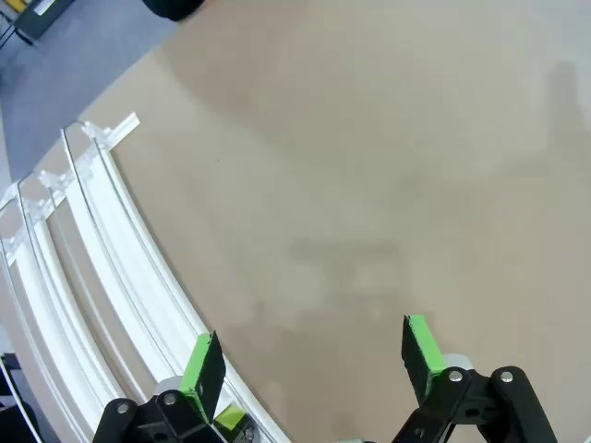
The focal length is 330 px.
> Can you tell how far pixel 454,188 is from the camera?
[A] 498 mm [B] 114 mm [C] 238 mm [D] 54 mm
[C] 238 mm
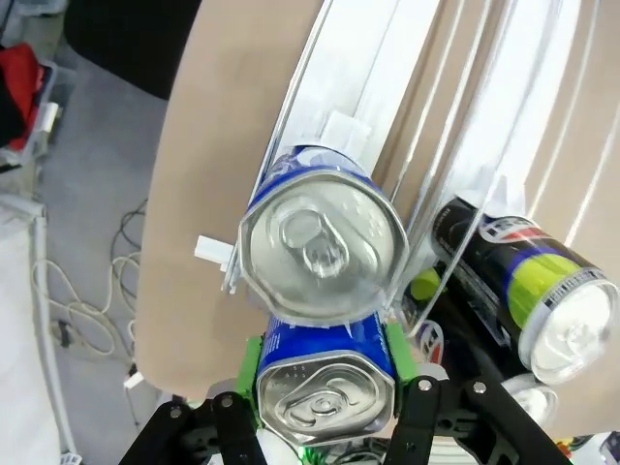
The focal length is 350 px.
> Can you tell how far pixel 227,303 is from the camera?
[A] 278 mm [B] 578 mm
[A] 278 mm
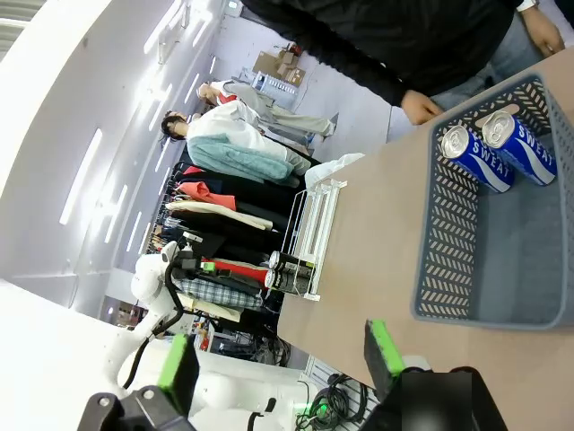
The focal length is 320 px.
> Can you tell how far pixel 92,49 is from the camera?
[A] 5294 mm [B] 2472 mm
[B] 2472 mm
